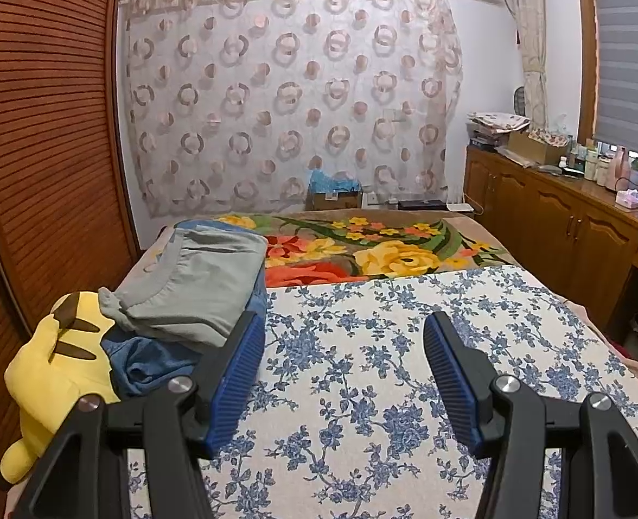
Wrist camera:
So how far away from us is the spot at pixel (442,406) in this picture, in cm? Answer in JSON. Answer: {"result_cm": 33.2}
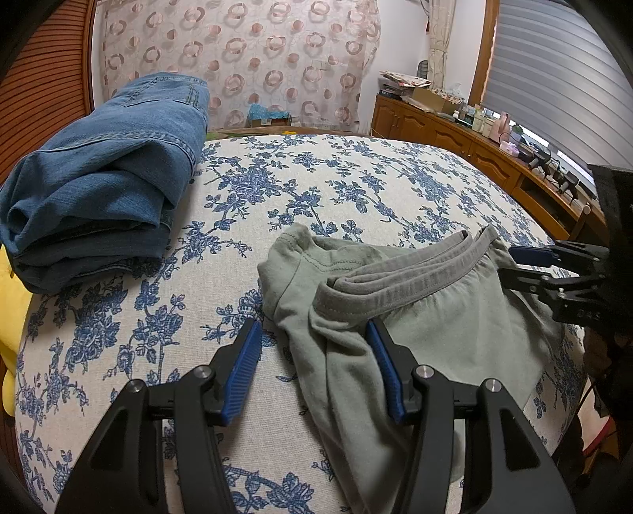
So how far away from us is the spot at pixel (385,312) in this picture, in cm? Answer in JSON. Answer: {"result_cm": 11.4}
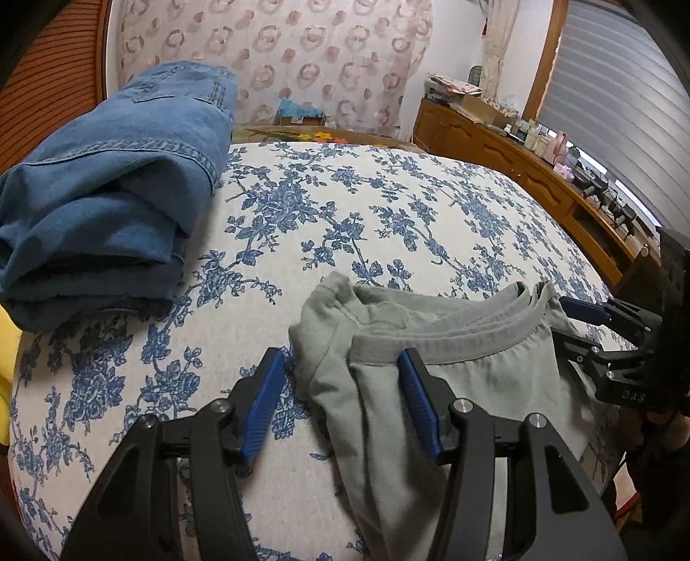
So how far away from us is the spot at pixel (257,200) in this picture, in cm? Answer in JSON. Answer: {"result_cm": 20.7}
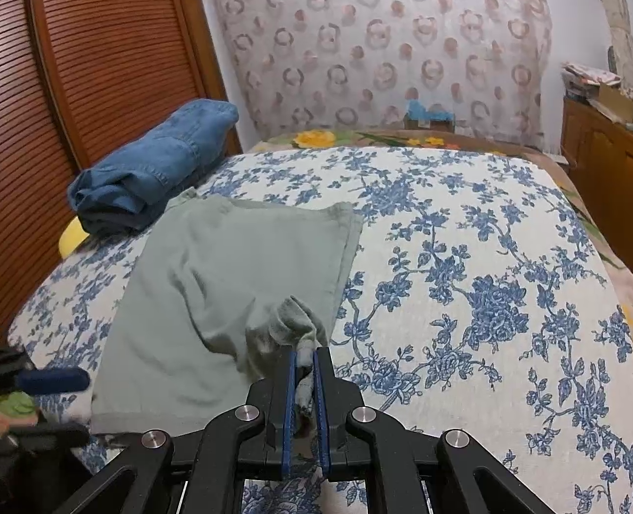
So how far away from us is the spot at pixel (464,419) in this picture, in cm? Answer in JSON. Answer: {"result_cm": 12.7}
